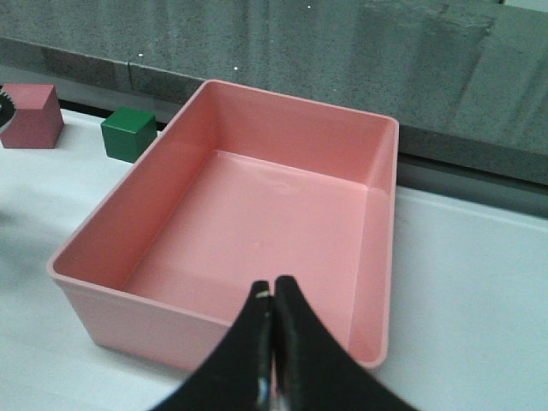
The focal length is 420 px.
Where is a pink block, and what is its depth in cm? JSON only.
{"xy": [35, 128], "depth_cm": 53.2}
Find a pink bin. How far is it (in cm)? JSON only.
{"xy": [261, 184], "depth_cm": 53.9}
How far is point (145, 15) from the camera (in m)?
0.668
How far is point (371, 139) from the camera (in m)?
0.518
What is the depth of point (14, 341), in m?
0.359
